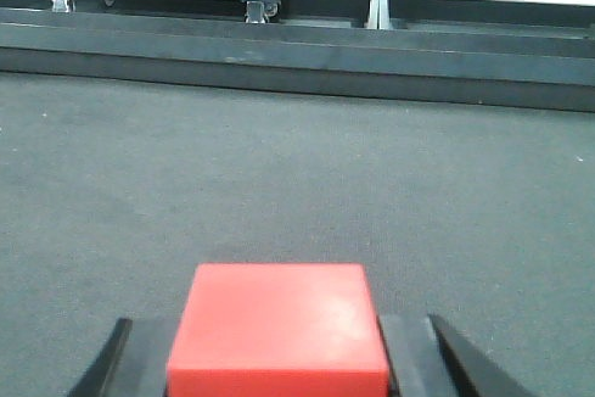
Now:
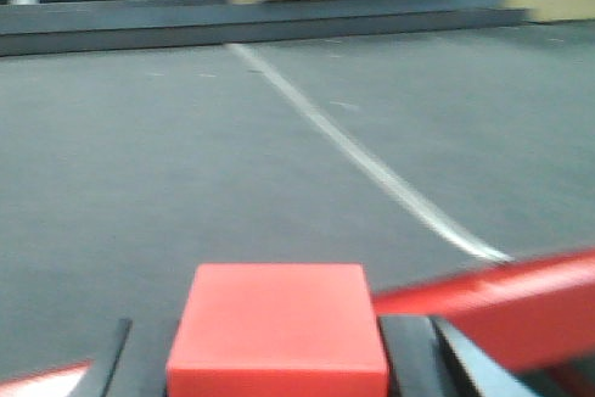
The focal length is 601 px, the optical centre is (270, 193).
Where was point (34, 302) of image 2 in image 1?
[13, 379]
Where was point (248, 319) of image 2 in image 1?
moved
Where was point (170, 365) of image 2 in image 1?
on the gripper
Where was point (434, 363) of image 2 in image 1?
on the gripper
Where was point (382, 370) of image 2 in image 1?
on the gripper
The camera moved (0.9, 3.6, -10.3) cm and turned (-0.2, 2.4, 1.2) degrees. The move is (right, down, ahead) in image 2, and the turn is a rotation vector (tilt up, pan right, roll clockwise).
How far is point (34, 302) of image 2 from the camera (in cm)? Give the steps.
Match in image 1: (13, 379)
Lens distortion: small
With the camera's turn undone = (13, 379) rotated by (0.2, -2.4, -1.2) degrees = (-13, 386)
Shift in y = 386 - 302 = 84 px
Pixels from centre = 386 - 193 = 193 px
Depth = (focal length · move down - pixels from centre · move ahead) / shift = (601 · 3.6 - 193 · (-10.3)) / 84 = (2163.6 - (-1987.9)) / 84 = 4151.5 / 84 = 49.4 cm
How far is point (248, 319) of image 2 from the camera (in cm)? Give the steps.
Match in image 1: it moved, so can't triangulate
Estimated depth ≈ 9.9 cm
